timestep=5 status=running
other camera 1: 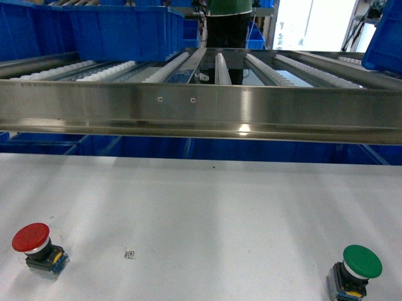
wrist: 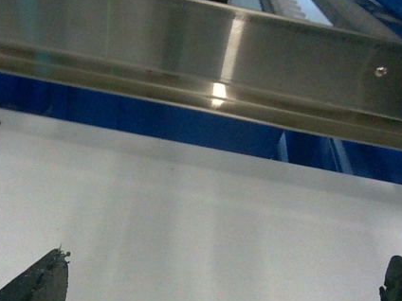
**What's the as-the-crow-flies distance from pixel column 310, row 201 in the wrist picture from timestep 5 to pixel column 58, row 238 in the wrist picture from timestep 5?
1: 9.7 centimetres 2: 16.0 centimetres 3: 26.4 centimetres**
3

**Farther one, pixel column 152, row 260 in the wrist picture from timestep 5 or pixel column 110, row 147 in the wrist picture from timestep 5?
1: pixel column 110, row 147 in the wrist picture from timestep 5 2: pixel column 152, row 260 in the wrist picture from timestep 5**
1

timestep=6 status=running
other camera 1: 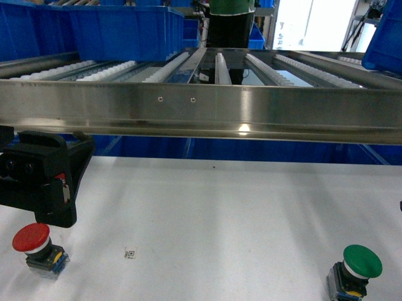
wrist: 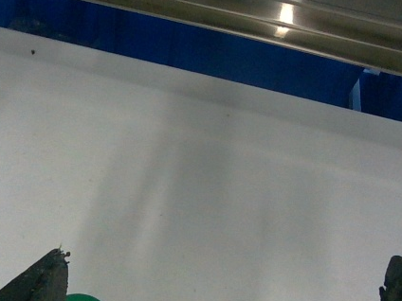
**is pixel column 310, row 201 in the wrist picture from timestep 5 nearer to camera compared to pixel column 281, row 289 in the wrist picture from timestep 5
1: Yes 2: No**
2

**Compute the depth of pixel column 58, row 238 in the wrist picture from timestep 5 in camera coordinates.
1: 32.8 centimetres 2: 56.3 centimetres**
1

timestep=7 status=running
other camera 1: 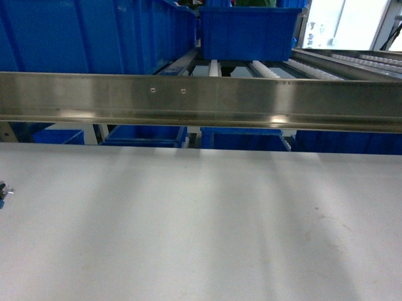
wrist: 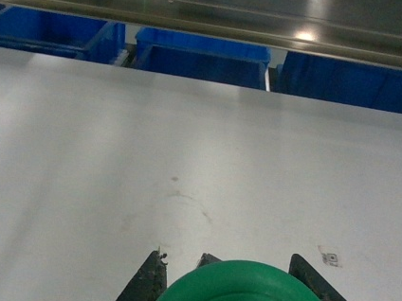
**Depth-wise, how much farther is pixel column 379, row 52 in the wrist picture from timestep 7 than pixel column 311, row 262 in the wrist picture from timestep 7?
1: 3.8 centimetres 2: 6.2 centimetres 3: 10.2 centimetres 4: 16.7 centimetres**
2

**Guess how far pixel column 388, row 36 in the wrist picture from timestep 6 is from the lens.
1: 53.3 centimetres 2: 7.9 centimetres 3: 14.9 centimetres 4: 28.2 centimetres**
4

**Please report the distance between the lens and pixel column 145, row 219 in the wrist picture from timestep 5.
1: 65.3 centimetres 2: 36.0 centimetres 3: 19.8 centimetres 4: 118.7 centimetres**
2

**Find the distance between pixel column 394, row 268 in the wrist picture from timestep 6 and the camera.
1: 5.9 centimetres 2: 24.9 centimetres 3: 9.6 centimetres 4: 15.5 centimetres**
3

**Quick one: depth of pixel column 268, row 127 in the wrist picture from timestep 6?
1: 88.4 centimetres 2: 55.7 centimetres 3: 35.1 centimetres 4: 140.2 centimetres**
3

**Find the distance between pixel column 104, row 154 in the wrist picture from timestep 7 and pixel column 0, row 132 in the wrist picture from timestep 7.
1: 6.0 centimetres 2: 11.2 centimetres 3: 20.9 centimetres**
2

